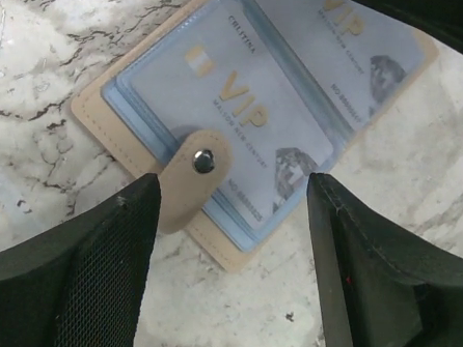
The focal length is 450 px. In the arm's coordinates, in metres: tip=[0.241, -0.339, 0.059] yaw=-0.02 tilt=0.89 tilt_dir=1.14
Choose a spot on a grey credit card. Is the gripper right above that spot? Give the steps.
Grey credit card: at (356, 49)
Going straight down, the gripper lands at: (197, 166)
Offset right in the picture ~ 0.087 m
Offset up in the picture ~ 0.051 m
Picture right, in the arm's axes = (cos(yaw), sin(yaw)) = (cos(-0.02), sin(-0.02)) = (1.000, -0.020)
Picture up, in the arm's axes = (-sin(yaw), cos(yaw)) = (0.020, 1.000)
Move = offset right * picture right + offset up * picture up = 0.087 * (1.000, -0.020) + 0.051 * (0.020, 1.000) = (0.088, 0.049) m
New position = tip + move = (0.241, -0.339) + (0.088, 0.049) = (0.329, -0.290) m
Length of the move = sqrt(0.088**2 + 0.049**2) = 0.101 m
Lined up (within 0.02 m)? 0.101 >= 0.02, so no
